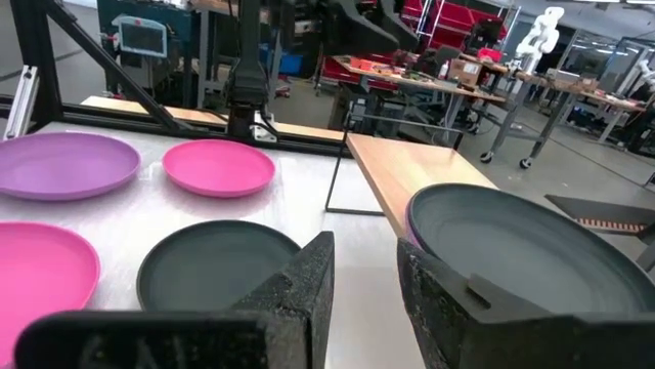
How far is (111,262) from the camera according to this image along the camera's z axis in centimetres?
37.8

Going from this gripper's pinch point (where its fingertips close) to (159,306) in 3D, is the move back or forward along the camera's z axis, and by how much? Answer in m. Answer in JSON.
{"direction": "forward", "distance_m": 0.223}

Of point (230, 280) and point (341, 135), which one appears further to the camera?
point (341, 135)

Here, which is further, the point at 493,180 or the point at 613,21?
the point at 613,21

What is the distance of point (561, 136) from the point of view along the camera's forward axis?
489.6 cm

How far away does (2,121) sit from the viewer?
59.2 cm

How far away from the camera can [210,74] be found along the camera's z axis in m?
2.697

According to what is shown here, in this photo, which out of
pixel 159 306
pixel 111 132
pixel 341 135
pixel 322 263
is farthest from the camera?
pixel 341 135

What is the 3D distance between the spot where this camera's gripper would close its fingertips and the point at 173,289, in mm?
321

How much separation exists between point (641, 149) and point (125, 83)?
642.2 centimetres

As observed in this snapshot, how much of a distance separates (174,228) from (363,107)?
8.745ft

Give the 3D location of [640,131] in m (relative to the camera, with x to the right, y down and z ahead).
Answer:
(4.475, -0.788, 4.701)

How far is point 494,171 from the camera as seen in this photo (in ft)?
10.369

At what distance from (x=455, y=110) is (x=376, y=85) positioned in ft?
3.020

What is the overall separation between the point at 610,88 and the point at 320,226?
19.784 feet

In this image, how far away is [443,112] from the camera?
373.8 cm

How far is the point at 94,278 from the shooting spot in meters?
0.328

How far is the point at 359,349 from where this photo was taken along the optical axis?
0.353m

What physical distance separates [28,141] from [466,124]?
3.879 metres

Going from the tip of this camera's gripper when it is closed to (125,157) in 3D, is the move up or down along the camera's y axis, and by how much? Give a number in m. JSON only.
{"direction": "up", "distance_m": 0.067}

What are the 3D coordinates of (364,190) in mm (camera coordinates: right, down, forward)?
(72, 7, 656)

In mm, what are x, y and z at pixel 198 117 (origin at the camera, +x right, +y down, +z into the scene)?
(-301, -160, 764)

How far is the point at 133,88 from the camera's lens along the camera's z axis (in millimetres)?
616

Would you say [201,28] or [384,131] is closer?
[201,28]

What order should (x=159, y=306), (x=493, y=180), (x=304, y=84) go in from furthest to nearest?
(x=304, y=84) > (x=493, y=180) > (x=159, y=306)

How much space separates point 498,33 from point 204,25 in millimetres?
3073

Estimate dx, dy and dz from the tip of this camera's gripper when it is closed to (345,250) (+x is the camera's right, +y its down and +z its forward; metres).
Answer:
(0.015, 0.076, 0.380)
